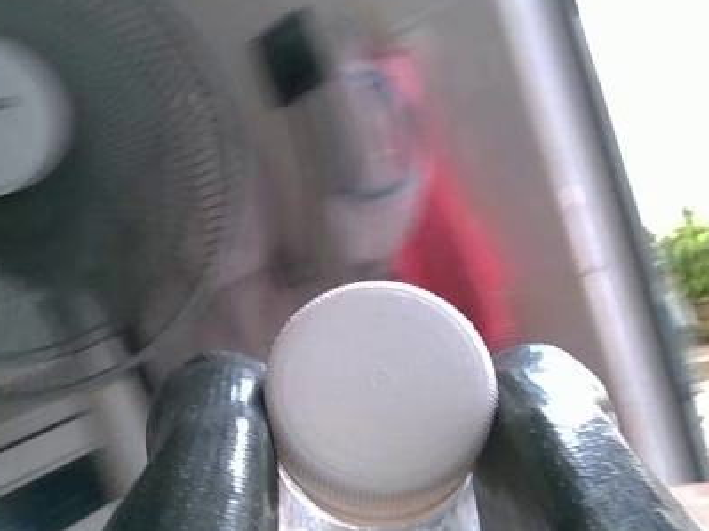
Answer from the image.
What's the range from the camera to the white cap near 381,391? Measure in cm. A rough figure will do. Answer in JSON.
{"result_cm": 9}
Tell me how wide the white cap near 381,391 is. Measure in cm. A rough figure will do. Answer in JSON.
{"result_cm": 3}
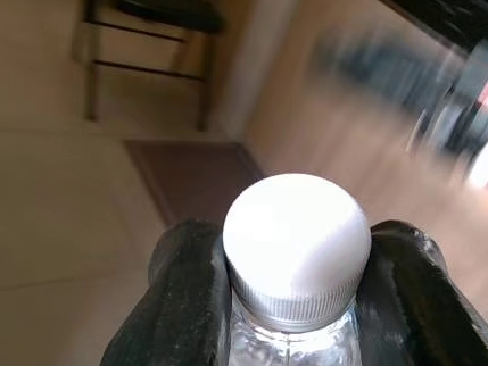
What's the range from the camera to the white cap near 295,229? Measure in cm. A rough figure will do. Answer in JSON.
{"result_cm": 8}
